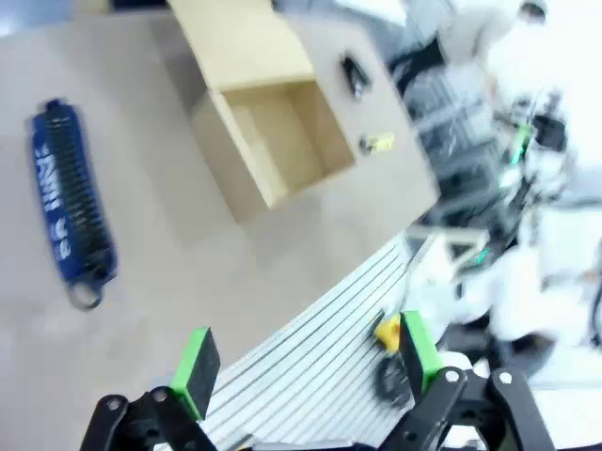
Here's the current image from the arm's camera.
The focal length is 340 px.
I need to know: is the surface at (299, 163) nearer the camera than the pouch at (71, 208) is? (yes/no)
No

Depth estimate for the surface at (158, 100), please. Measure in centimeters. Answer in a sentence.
In camera coordinates, the surface at (158, 100) has a depth of 46.7 cm.

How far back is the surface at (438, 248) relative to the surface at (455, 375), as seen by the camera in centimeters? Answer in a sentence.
Behind the surface at (455, 375), at a greater camera distance, sits the surface at (438, 248), by 125.8 cm.

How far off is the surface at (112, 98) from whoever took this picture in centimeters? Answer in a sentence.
The surface at (112, 98) lies at roughly 41.7 cm from the camera.

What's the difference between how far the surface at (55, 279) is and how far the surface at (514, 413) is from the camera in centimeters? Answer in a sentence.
The surface at (55, 279) is farther from the camera than the surface at (514, 413) by 26.1 cm.

